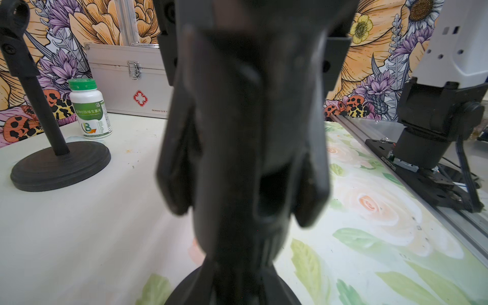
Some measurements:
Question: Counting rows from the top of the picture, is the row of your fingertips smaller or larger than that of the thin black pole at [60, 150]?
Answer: The row number is larger for the fingertips.

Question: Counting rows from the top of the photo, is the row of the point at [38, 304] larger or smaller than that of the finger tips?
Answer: The row number is larger for the point at [38, 304].

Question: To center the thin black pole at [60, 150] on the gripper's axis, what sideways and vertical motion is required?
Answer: To line the gripper up with the thin black pole at [60, 150] in its own frame, it should move 28.3 centimetres to the left and 3.8 centimetres down.

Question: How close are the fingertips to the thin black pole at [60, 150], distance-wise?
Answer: About 33.6 centimetres from the thin black pole at [60, 150].

